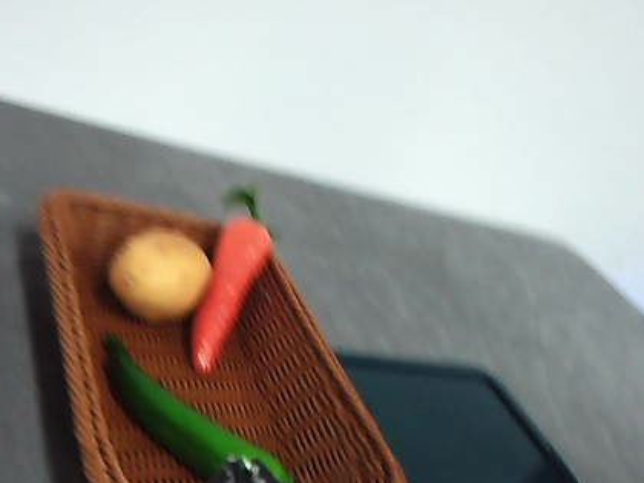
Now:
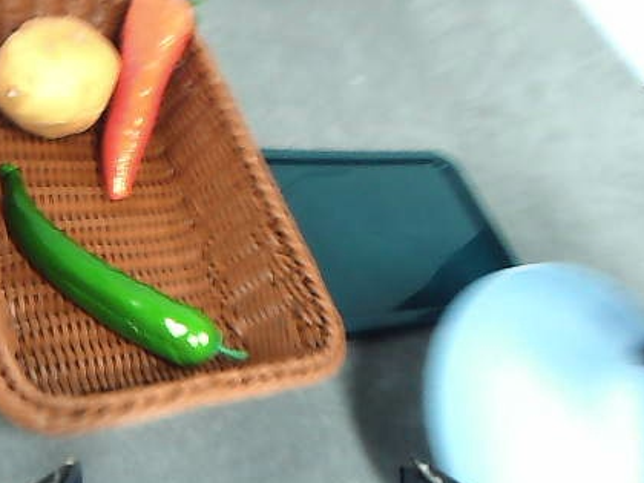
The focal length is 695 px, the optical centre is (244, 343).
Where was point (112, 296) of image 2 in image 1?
[196, 436]
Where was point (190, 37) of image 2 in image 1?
[269, 255]
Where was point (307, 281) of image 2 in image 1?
[368, 435]
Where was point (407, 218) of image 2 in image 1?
[456, 417]
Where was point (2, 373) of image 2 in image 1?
[107, 472]
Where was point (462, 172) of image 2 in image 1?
[503, 386]
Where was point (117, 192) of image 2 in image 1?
[201, 365]
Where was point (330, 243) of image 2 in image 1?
[386, 429]
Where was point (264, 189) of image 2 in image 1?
[329, 366]
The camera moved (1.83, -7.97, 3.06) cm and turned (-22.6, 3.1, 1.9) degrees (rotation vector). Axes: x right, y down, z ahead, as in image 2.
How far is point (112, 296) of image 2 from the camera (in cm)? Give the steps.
In image 1: (196, 436)
Lens distortion: small
Without the rotation = (196, 436) rotated by (22.6, -3.1, -1.9) degrees = (154, 159)
Disparity in y = 159 - 296 = -137 px
Pixels from centre = 159 - 343 = -184 px
Depth = (focal length × move down - pixels from centre × move ahead) / disparity = (695 × (-7.97) - (-184) × 3.06) / (-137) = (-5539.15 - (-563.04)) / (-137) = -4976.11 / (-137) = 36.3 cm
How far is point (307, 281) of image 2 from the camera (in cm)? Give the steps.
In image 1: (368, 435)
Lens distortion: small
Without the rotation = (368, 435) rotated by (22.6, -3.1, -1.9) degrees = (330, 153)
Disparity in y = 153 - 281 = -128 px
Pixels from centre = 153 - 343 = -190 px
Depth = (focal length × move down - pixels from centre × move ahead) / disparity = (695 × (-7.97) - (-190) × 3.06) / (-128) = (-5539.15 - (-581.4)) / (-128) = -4957.75 / (-128) = 38.7 cm
